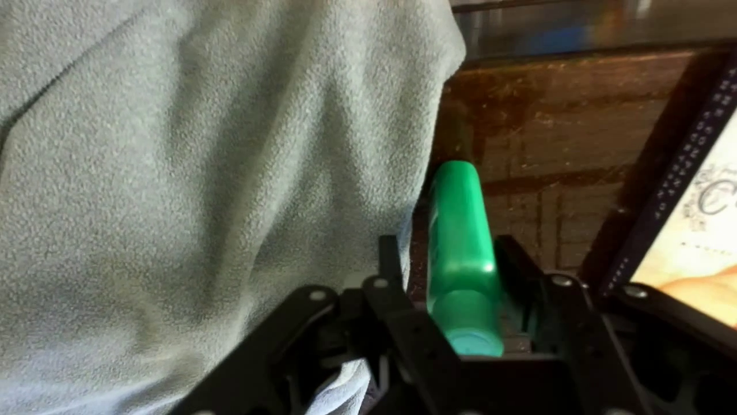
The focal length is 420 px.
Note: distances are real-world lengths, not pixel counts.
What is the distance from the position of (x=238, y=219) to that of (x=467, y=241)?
88mm

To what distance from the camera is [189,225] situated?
6.56 inches

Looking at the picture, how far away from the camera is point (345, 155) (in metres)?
0.165

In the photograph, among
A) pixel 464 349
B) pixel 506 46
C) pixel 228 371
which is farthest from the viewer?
pixel 506 46

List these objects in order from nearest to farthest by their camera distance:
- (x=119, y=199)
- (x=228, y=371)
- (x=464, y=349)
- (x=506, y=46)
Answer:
1. (x=228, y=371)
2. (x=464, y=349)
3. (x=119, y=199)
4. (x=506, y=46)

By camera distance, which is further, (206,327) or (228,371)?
(206,327)

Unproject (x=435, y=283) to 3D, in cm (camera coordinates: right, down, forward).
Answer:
(2.2, 2.5, 14.3)

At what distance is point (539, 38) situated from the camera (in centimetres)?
17.6

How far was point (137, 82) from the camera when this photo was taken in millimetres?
161

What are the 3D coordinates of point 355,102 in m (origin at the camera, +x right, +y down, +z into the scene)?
(-0.006, -0.041, 0.161)

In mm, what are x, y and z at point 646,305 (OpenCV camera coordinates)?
(73, 25, 113)

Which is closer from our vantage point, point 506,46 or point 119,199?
point 119,199

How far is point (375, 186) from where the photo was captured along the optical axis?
0.168m

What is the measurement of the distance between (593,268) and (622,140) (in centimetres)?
7.4

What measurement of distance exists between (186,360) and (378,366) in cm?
12.1

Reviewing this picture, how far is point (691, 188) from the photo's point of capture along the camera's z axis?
174 mm

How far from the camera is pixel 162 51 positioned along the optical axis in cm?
17.0

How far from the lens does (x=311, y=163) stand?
0.556 feet

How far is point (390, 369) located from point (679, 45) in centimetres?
17.0

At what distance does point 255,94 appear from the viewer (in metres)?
0.171

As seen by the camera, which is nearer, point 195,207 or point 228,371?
point 228,371

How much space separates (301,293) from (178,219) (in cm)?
7.5

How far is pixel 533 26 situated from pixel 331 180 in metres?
0.105
